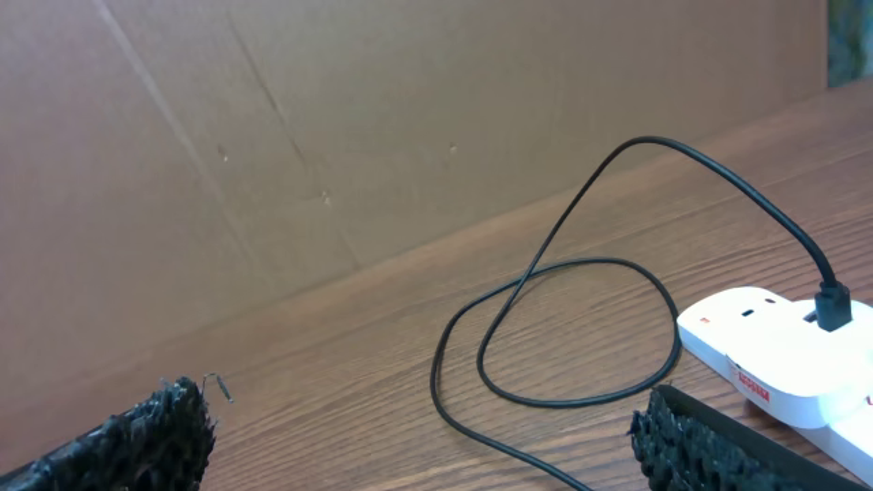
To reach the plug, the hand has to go right.
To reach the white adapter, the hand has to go right.
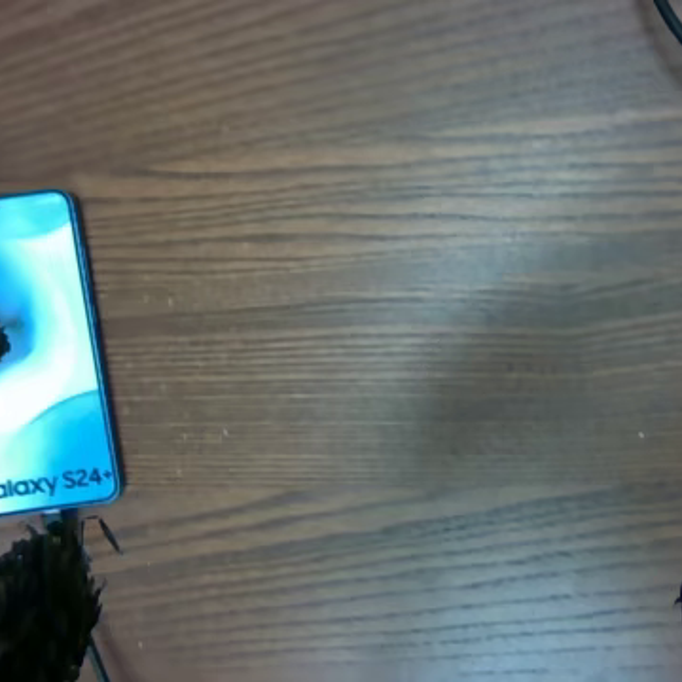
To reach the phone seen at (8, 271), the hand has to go left.
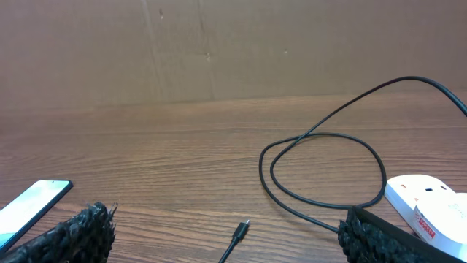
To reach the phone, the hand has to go left.
